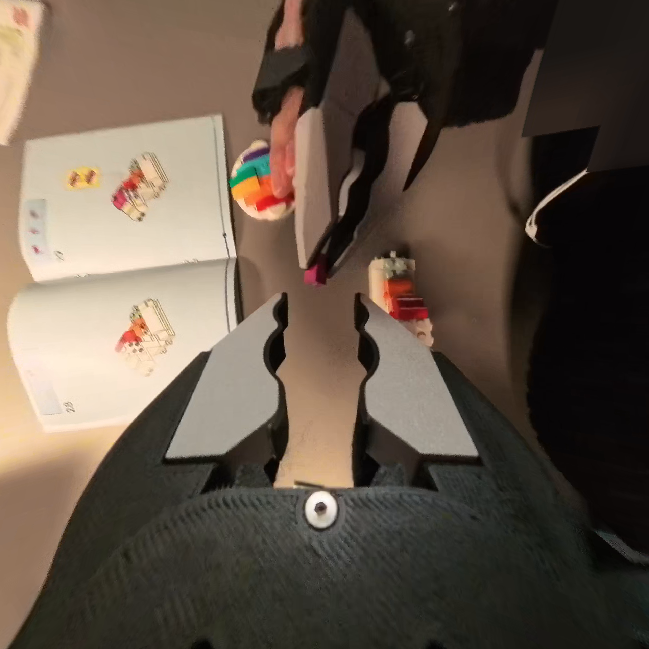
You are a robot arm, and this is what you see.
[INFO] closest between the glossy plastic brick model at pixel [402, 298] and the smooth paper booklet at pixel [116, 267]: glossy plastic brick model
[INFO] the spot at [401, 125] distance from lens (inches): 5.4
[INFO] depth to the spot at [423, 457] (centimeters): 6.3
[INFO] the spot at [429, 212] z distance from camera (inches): 8.7
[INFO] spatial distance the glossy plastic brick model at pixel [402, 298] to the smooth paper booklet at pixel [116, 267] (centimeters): 22.9
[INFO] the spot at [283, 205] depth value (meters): 0.219
